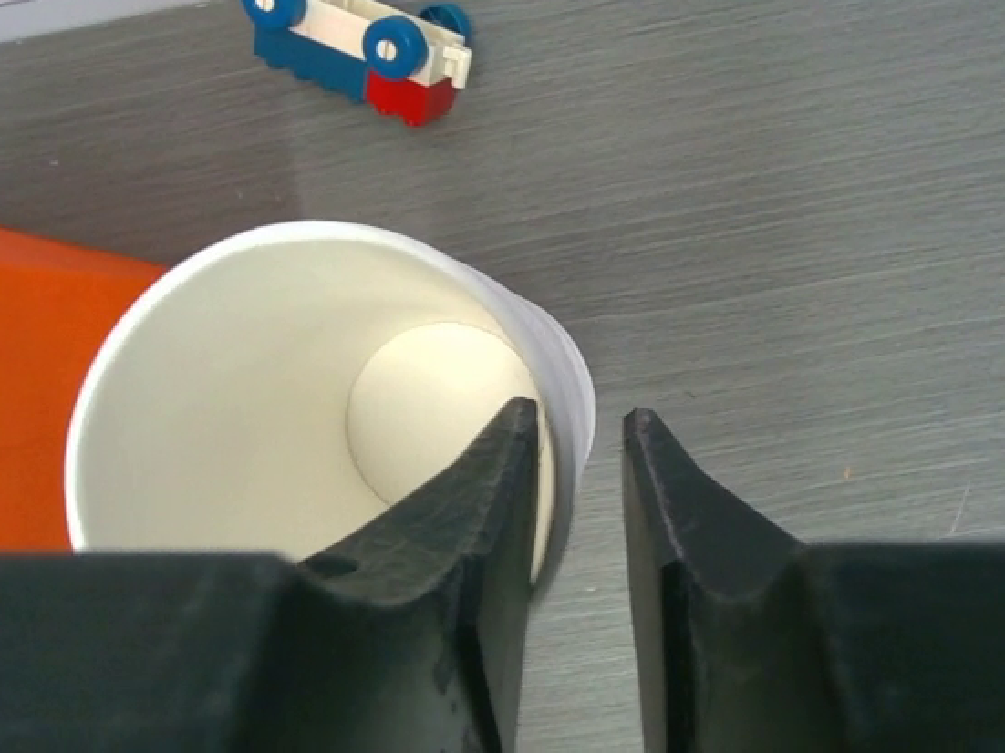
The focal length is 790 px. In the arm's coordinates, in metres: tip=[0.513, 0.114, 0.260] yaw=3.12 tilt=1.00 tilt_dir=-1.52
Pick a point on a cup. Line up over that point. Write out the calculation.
Cup: pixel (316, 360)
Where the gripper would land: (636, 420)
Offset right in the image ≈ -0.067 m
Offset up in the image ≈ 0.015 m
Image right, in the arm's axes = (cos(yaw), sin(yaw)) = (cos(3.12), sin(3.12)) = (-1.000, 0.022)
Image up, in the arm's axes = (-sin(yaw), cos(yaw)) = (-0.022, -1.000)
Move = offset right × image right + offset up × image up = -0.067 × (-1.000, 0.022) + 0.015 × (-0.022, -1.000) = (0.067, -0.016) m
Goal = tip + move = (0.513, 0.114) + (0.067, -0.016) = (0.580, 0.098) m
Length of the move = √(0.067² + (-0.016)²) = 0.069 m
Lined up already (within 0.02 m)? 0.069 ≥ 0.02, so no
